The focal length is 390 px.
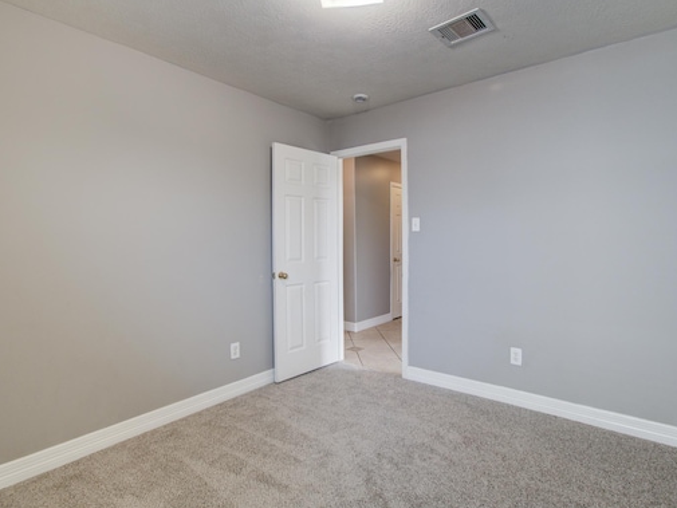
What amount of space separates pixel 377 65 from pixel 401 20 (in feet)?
1.82

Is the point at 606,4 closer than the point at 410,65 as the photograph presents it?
Yes

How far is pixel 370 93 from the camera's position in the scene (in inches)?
124

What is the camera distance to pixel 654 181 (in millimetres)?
2167

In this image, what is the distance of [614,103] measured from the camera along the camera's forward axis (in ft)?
7.50

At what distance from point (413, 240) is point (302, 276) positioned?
1.06 meters

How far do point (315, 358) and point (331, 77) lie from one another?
2.45 m

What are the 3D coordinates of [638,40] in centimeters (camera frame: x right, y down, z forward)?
(181, -129, 217)

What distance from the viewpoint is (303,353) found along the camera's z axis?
3.57 meters

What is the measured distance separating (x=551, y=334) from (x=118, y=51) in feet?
11.1

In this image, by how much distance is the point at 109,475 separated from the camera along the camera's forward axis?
2.15 meters

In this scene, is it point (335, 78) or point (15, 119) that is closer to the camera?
point (15, 119)

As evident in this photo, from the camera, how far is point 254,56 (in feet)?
8.39

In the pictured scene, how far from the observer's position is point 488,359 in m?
2.92

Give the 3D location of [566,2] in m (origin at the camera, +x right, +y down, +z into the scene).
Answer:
(1.17, -1.29, 1.87)

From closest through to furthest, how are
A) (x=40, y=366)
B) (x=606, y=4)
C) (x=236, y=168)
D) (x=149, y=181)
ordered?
(x=606, y=4) → (x=40, y=366) → (x=149, y=181) → (x=236, y=168)

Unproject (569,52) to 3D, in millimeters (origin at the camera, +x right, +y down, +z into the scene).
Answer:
(1510, -1315, 2391)

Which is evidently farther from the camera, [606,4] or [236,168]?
[236,168]

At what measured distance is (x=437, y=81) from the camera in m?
2.88

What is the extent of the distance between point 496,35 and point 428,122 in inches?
39.8

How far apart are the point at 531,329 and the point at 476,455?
3.29 ft

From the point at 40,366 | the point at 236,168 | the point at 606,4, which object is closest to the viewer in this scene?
the point at 606,4

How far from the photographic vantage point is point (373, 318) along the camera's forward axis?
544cm
